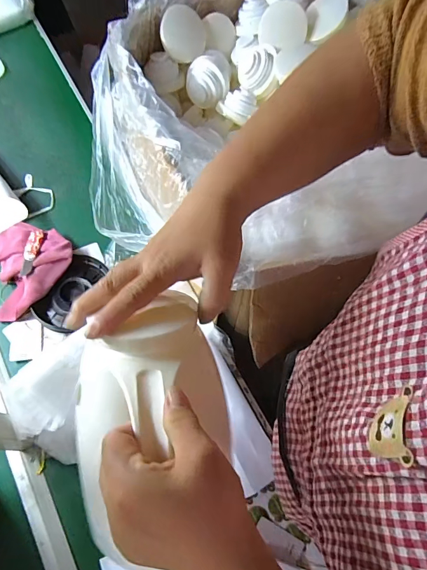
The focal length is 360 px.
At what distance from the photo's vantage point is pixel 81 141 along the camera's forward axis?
2.673 ft

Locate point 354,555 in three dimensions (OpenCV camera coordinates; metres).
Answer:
(0.104, 0.199, 0.248)

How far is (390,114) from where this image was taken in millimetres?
324

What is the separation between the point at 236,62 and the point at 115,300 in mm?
739

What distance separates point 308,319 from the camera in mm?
630

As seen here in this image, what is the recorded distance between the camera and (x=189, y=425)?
0.714 feet

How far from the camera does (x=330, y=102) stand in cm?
30.5

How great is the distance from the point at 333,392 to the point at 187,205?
0.671 ft

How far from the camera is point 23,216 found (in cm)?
71.1

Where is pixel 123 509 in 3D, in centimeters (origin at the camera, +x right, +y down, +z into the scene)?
(-5.0, 12.4, 18.5)

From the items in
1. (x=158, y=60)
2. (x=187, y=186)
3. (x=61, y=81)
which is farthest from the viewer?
(x=61, y=81)

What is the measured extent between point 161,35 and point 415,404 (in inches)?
31.92

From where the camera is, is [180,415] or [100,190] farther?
[100,190]

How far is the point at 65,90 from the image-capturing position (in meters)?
0.885

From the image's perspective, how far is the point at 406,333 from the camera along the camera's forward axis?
251 mm

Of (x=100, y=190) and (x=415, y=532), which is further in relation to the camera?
(x=100, y=190)

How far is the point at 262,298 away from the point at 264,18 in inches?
22.15

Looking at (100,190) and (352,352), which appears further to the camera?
(100,190)

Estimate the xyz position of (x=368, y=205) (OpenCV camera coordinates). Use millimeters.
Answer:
(198, -97, 492)

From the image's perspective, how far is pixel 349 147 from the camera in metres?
0.341

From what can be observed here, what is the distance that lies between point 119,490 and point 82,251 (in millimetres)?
568

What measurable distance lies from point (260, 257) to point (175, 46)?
543 mm

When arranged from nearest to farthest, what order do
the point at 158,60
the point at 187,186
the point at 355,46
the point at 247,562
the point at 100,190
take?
the point at 247,562, the point at 355,46, the point at 187,186, the point at 100,190, the point at 158,60
